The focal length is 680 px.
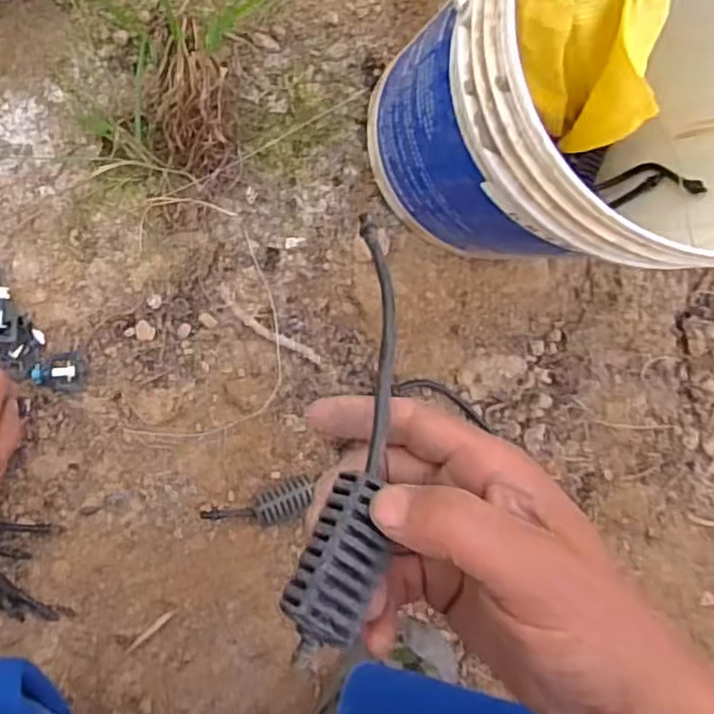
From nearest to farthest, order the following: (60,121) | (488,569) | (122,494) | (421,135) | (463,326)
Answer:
(488,569) < (421,135) < (60,121) < (122,494) < (463,326)

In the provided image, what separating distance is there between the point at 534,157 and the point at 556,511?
189 mm

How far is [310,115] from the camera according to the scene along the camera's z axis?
0.61 metres

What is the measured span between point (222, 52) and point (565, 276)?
0.39m

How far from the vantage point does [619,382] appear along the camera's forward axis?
2.421ft

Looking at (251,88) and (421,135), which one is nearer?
(421,135)

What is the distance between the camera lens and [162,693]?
0.61 m

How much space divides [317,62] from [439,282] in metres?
0.23

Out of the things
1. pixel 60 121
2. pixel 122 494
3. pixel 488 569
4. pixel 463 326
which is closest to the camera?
pixel 488 569

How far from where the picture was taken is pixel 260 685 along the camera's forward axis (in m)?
0.63

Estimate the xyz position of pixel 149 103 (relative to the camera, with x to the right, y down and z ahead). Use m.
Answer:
(-0.175, -0.215, 0.529)

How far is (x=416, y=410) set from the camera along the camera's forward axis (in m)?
0.30

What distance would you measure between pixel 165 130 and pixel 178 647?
17.61 inches

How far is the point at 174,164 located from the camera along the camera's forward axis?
58.7cm

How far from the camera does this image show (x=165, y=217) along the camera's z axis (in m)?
0.59

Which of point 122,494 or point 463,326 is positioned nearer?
point 122,494

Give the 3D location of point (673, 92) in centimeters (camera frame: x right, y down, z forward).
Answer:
(25.2, -22.0, 57.6)

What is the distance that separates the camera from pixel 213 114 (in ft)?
1.79

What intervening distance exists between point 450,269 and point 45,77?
1.347 feet

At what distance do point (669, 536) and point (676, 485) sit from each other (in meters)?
0.05

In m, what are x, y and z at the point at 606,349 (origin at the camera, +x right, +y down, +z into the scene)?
(0.237, -0.016, 0.732)

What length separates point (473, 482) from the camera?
28.6 centimetres
